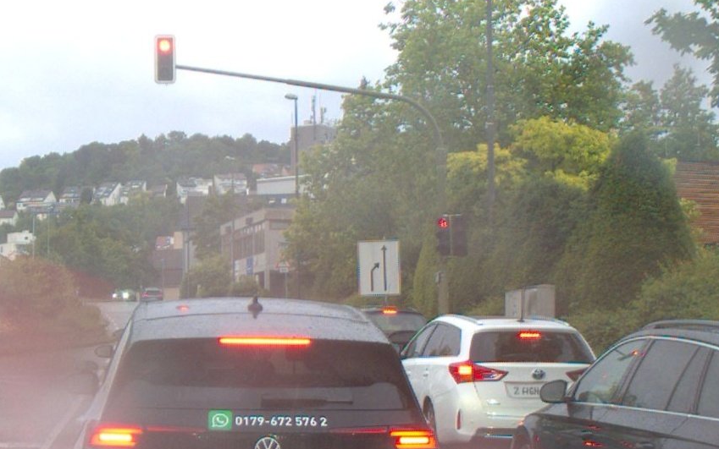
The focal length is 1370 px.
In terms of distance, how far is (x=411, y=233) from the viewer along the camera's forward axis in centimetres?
4304

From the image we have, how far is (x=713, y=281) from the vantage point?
2204 cm

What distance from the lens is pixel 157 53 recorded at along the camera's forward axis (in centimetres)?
2913

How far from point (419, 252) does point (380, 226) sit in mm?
4407

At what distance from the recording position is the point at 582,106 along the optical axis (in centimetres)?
5835

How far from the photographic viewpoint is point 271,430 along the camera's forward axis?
579 centimetres

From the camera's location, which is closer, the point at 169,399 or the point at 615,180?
the point at 169,399

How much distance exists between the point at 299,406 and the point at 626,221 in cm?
2152

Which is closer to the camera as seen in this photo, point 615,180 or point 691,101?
point 615,180

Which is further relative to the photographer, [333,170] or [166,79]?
[333,170]

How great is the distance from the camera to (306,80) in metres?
29.8

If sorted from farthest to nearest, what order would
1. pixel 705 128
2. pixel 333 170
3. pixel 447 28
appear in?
pixel 705 128 > pixel 333 170 > pixel 447 28

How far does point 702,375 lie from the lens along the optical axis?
272 inches

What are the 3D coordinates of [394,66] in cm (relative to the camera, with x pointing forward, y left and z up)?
(5828, -140, 629)

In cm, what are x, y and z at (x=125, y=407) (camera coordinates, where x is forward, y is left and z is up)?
(576, 100, -75)

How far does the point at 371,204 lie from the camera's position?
48.6m

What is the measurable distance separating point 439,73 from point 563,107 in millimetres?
7084

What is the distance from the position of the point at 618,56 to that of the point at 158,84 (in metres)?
33.2

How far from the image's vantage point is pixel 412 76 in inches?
2411

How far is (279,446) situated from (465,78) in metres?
50.7

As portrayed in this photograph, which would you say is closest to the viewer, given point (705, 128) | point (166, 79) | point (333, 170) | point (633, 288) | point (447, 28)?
point (633, 288)

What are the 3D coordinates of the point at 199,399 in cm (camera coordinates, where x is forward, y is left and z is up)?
(577, 68, -71)

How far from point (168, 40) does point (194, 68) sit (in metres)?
0.82
